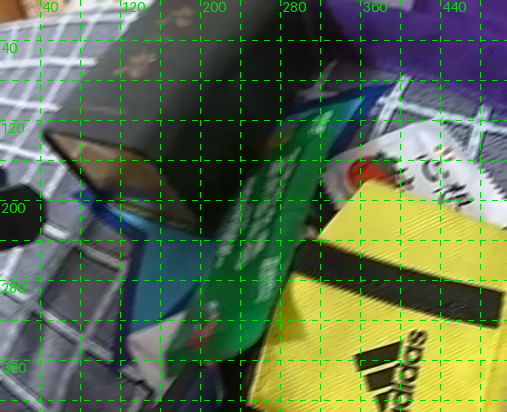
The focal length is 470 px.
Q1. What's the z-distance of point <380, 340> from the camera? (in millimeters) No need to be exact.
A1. Roughly 112 mm.

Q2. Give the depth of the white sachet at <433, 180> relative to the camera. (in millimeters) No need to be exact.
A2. Close to 176 mm.

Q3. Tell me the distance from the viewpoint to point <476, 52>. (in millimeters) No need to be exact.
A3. Estimated at 176 mm.

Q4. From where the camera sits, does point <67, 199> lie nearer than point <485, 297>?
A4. no

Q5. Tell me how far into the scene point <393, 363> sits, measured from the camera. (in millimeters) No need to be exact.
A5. The depth is 108 mm.

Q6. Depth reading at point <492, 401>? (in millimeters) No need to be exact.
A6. I'd estimate 96 mm.

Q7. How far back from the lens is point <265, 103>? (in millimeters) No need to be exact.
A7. It's roughly 209 mm from the lens.

